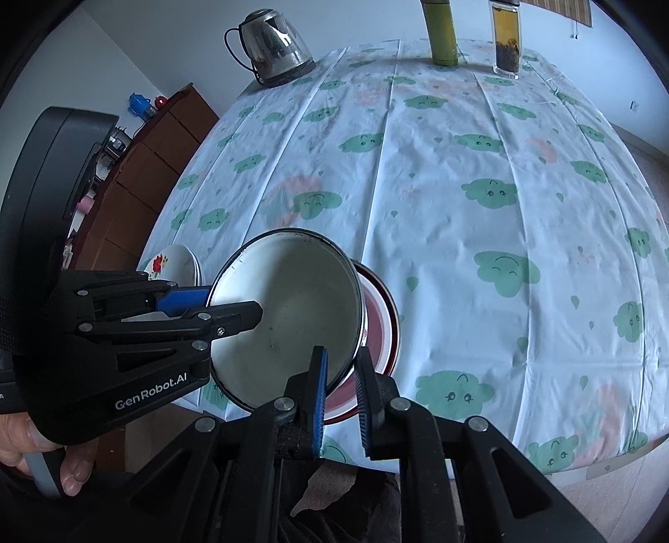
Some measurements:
Find a white enamel bowl. Give the pixel, then the depth in m.
Answer:
[288, 309], 0.167 m
Let me know the depth of the cloud-print cloth near [460, 234].
Answer:
0.231 m.
Find a wooden cabinet. Give the pixel, then the depth in m.
Answer:
[142, 175], 1.423 m
